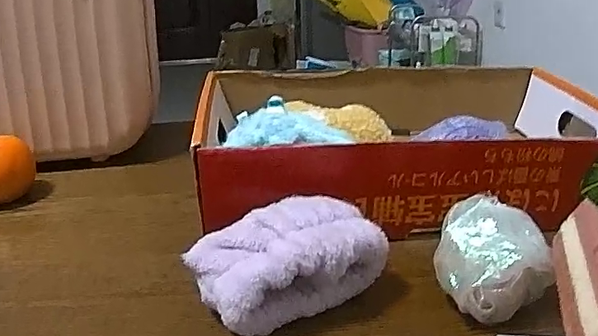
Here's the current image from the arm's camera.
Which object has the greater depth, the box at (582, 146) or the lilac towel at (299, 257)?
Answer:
The box.
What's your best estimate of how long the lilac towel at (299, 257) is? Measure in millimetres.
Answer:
About 94 millimetres.
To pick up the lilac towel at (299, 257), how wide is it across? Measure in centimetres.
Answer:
About 6.2 centimetres.
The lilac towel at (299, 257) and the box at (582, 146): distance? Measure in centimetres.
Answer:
About 21.9 centimetres.
